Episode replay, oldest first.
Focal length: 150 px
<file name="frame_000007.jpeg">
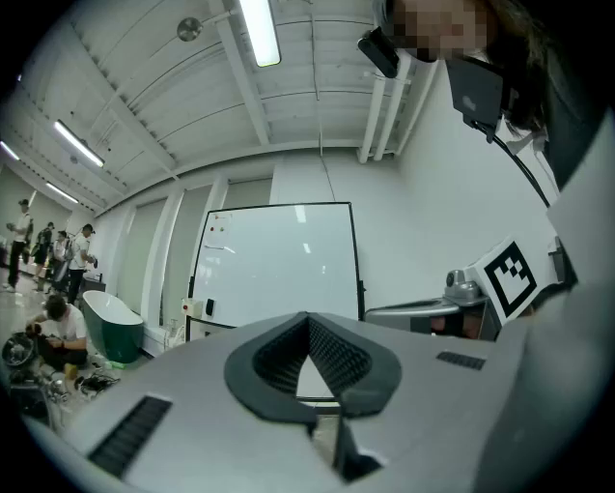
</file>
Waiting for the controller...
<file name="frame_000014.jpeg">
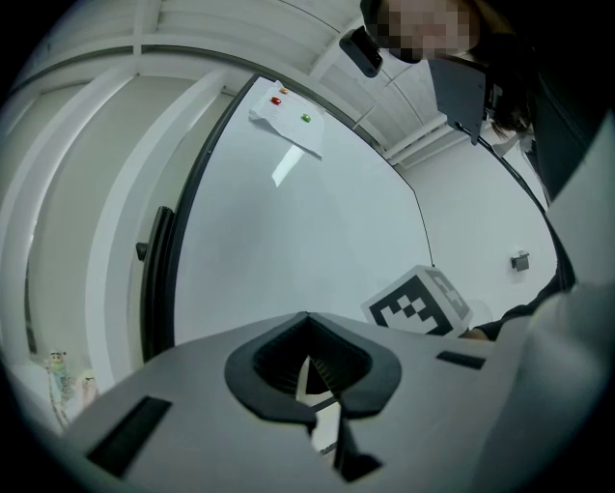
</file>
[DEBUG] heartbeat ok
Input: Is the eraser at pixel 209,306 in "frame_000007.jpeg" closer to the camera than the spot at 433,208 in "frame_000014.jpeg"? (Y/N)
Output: Y
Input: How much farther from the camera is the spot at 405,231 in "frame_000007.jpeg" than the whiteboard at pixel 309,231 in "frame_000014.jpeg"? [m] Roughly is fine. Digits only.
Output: 1.05
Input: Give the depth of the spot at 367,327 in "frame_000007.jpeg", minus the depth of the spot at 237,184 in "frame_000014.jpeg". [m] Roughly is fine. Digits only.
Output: -0.13
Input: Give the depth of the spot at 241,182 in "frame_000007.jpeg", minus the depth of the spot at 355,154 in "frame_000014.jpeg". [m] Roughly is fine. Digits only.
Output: 1.46
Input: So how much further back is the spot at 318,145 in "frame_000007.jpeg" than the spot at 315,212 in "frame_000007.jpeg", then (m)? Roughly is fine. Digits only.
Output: 0.52
